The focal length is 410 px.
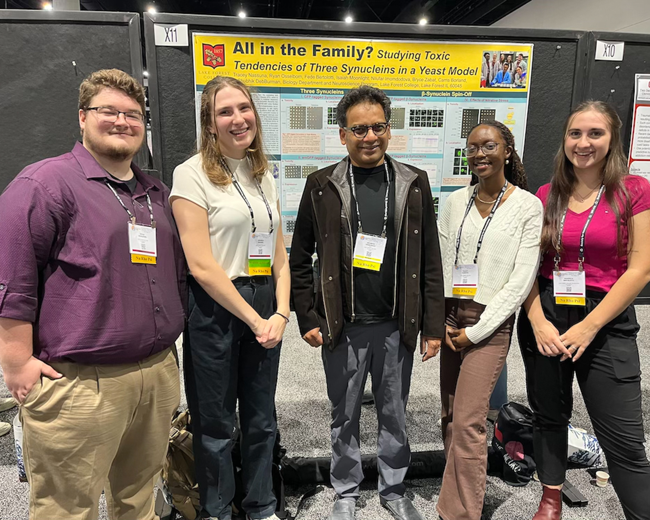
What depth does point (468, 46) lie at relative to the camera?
2.09 metres

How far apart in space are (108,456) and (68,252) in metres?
0.66

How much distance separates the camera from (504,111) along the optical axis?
219 cm

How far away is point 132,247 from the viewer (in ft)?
4.17

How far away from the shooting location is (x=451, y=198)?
5.74 feet

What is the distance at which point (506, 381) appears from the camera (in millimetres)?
2582

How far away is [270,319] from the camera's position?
1.56 meters

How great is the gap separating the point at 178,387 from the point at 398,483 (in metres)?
1.03

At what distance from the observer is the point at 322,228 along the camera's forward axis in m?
1.63

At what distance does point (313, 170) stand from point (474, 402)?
1340mm

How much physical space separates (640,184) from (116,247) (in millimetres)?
1811

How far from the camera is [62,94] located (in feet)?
6.38

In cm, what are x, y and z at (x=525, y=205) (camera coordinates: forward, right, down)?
(159, 77, -21)

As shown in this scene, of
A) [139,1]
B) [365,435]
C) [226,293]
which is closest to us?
[226,293]

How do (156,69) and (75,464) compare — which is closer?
(75,464)

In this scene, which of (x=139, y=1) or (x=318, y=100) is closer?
(x=318, y=100)

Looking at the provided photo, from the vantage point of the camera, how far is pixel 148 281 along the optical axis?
1.31 metres

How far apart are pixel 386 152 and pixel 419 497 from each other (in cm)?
170

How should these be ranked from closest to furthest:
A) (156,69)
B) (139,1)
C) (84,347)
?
(84,347), (156,69), (139,1)

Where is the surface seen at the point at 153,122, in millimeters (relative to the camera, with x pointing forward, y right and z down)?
(1988, -821, -660)

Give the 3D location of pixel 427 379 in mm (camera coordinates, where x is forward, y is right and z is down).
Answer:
(3207, 797, 924)

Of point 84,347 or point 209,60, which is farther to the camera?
point 209,60

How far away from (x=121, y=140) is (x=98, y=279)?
44cm
